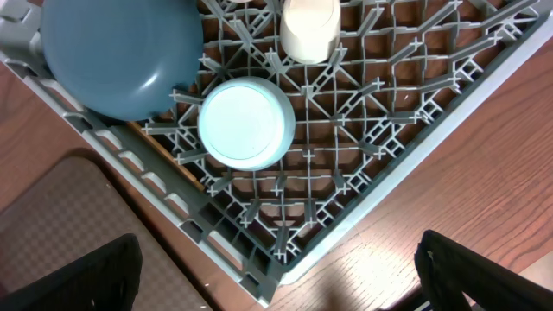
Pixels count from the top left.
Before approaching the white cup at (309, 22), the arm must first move 34mm right and 75mm up.
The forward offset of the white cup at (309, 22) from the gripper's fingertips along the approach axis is 240mm.
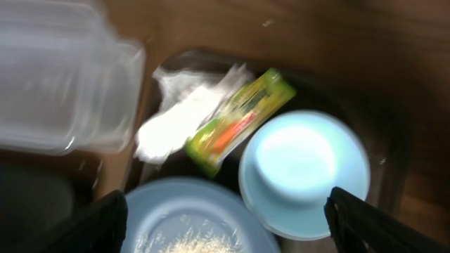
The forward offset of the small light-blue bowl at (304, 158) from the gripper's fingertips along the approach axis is 152mm.
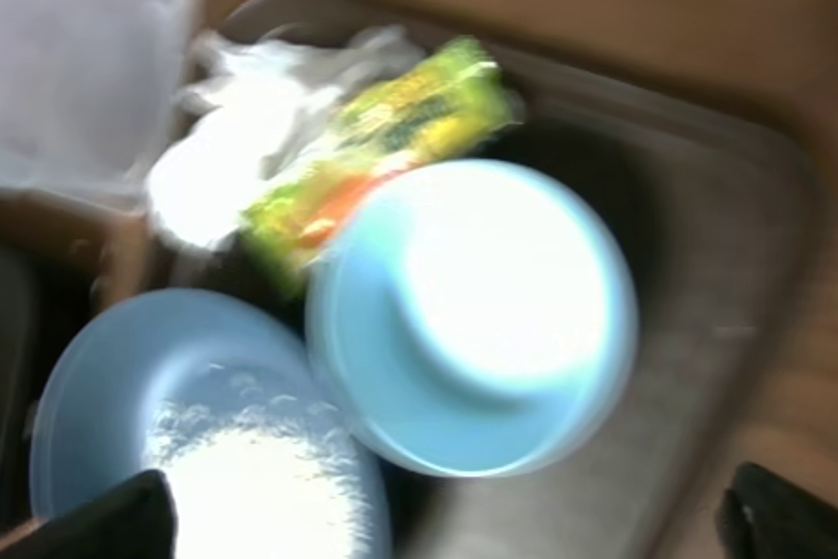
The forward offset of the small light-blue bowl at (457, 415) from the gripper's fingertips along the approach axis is 147mm.
